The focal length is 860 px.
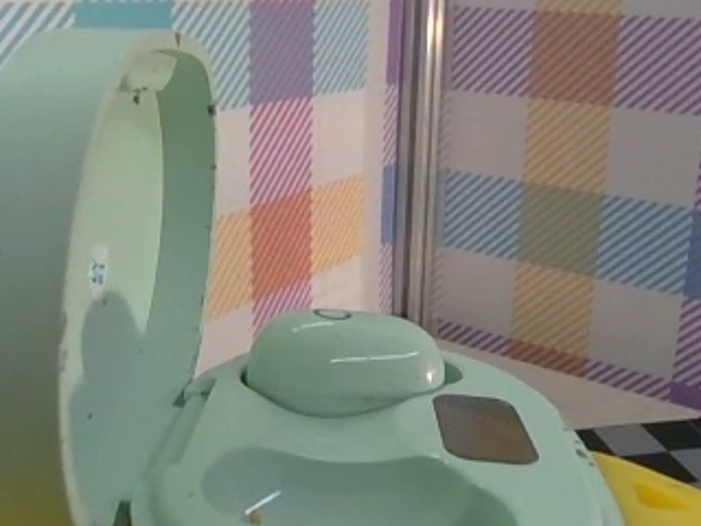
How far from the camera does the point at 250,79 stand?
2.364 feet

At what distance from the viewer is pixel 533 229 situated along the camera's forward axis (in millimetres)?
905

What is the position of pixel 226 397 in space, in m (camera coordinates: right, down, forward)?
(-0.012, 0.013, 0.085)

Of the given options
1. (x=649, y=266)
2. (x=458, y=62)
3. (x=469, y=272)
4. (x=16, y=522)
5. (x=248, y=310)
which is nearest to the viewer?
(x=16, y=522)

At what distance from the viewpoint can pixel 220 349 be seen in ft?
2.486

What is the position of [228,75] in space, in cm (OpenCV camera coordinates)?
(-9.9, -15.4, 69.6)

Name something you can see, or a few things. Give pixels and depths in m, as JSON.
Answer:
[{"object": "mint earbud", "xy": [345, 362], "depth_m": 0.084}]

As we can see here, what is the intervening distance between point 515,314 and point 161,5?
0.514 meters

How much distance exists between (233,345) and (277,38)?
272 mm

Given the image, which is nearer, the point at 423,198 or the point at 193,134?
the point at 193,134

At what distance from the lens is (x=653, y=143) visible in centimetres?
81.1

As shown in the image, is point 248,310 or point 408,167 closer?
point 248,310

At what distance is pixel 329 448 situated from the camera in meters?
0.077

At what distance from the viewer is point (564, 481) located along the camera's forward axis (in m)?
0.073

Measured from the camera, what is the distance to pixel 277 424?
0.081 metres

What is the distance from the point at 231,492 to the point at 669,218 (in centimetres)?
81.4

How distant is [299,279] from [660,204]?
0.357m

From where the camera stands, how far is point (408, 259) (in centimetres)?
97.3
